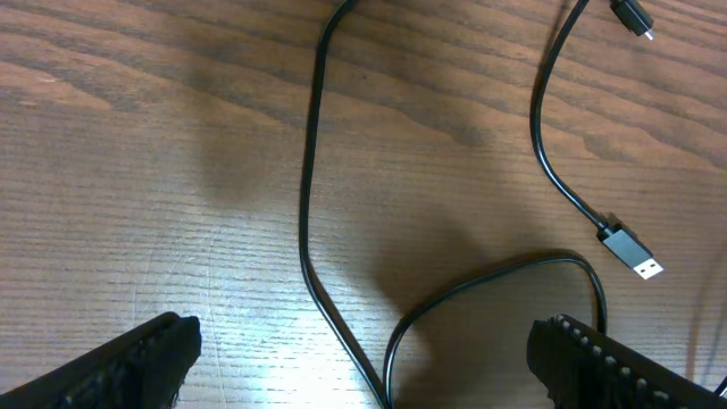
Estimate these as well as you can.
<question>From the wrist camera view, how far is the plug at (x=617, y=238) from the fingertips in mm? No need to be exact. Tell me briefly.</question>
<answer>Something like 191 mm.</answer>
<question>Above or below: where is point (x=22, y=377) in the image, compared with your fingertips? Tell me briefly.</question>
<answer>Point (x=22, y=377) appears below the fingertips in the image.</answer>
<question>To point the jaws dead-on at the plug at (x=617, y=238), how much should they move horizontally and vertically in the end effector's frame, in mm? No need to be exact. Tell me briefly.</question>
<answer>The gripper should go 148 mm right and 39 mm down.</answer>
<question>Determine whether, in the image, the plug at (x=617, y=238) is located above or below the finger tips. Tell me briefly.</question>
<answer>In the image, the plug at (x=617, y=238) is above the finger tips.</answer>
